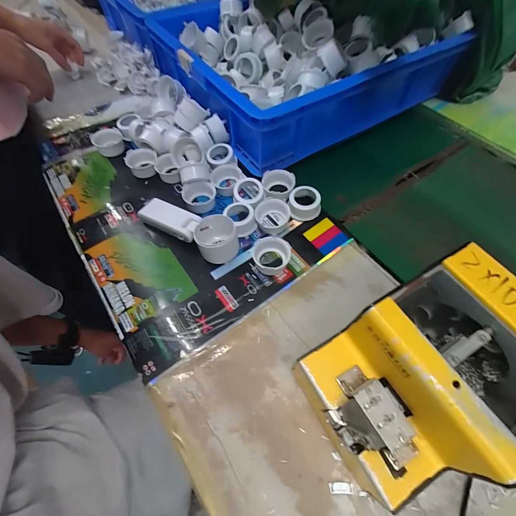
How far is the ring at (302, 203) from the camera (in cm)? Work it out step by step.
Endpoints: (304, 185), (304, 222)
Physical span ≈ 5.8 cm
Span in pixels = 222 - 185 = 37 px
Focal length ≈ 260 px
Depth = focal length × physical span / span in pixels = 260 × 5.8 / 37 = 40.8 cm
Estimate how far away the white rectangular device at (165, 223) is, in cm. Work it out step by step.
Endpoints: (137, 211), (193, 237)
Physical span ≈ 9.7 cm
Span in pixels = √((193 - 137)² + (237 - 211)²) = 62 px
Depth = focal length × physical span / span in pixels = 260 × 9.7 / 62 = 40.7 cm
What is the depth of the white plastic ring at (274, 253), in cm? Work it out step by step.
Endpoints: (271, 236), (271, 275)
Physical span ≈ 5.8 cm
Span in pixels = 275 - 236 = 39 px
Depth = focal length × physical span / span in pixels = 260 × 5.8 / 39 = 38.7 cm
